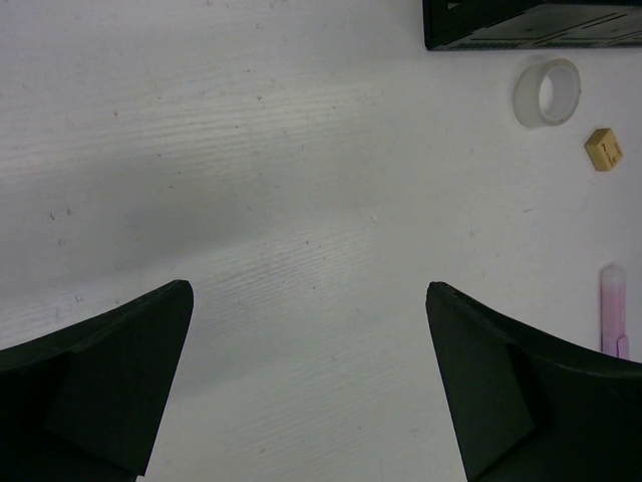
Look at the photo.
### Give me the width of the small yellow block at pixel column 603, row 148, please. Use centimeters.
~2.5 centimeters

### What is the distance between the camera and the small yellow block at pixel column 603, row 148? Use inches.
~13.1 inches

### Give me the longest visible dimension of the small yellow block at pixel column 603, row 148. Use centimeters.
~3.7 centimeters

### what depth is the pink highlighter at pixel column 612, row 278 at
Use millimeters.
~380 millimeters

